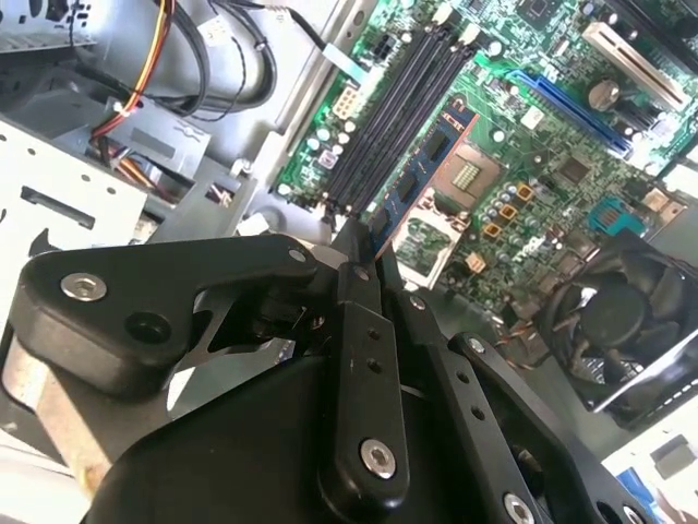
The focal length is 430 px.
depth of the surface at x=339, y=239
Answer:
The surface at x=339, y=239 sits about 14.8 cm away.
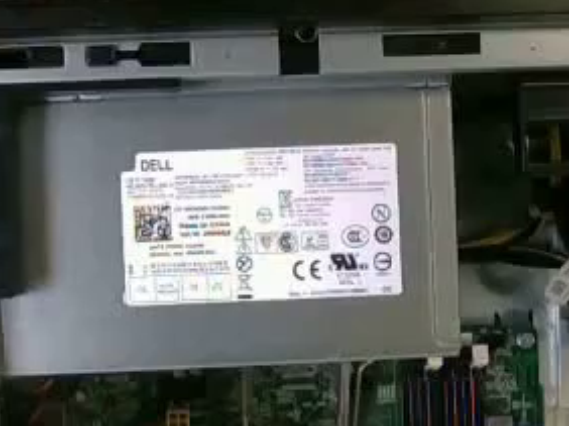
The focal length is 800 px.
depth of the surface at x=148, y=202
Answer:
The surface at x=148, y=202 sits about 22.1 cm away.
